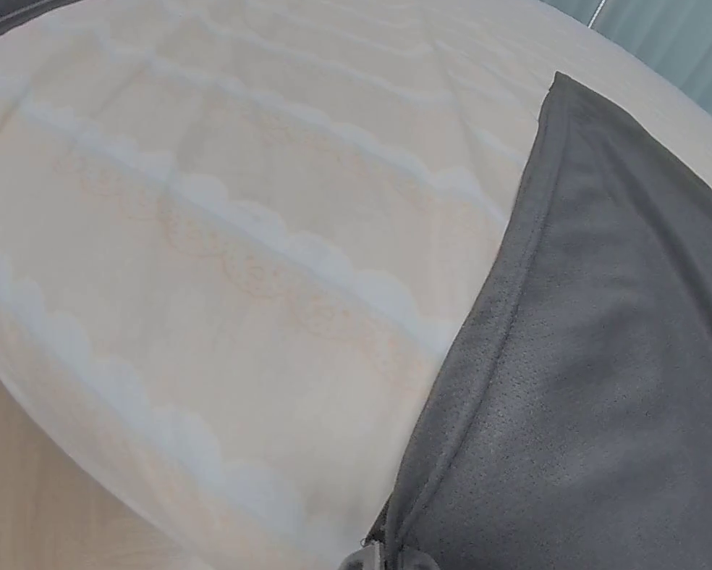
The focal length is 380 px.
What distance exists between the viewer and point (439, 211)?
164 mm

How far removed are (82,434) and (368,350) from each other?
11.4 centimetres

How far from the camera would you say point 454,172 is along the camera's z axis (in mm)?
184

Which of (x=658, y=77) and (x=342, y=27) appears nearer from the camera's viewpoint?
(x=342, y=27)

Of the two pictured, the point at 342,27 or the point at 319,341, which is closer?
the point at 319,341

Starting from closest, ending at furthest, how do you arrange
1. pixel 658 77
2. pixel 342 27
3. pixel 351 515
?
pixel 351 515
pixel 342 27
pixel 658 77

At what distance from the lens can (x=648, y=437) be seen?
12.0cm

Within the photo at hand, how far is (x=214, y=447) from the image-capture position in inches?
3.91

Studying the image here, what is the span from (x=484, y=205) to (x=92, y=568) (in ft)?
1.944

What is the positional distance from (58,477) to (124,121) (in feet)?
1.679

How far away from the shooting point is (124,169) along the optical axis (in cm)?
15.2

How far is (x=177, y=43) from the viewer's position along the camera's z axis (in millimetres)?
237

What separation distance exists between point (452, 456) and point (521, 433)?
0.028m

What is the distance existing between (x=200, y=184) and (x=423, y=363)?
11.4 cm

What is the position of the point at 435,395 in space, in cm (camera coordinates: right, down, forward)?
(2.5, 3.4, 11.2)

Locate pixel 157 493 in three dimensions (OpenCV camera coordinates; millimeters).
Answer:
(-67, 65, 103)

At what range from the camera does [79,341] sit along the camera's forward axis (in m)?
0.112

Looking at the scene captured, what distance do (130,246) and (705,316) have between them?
305 millimetres

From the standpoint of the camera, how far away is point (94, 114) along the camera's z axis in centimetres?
17.5

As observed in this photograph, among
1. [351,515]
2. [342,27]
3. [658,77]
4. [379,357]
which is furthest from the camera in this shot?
[658,77]

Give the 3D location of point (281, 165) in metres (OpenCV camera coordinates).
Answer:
(-0.033, -0.053, 0.166)

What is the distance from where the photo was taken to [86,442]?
120mm

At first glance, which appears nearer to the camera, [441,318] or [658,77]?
[441,318]
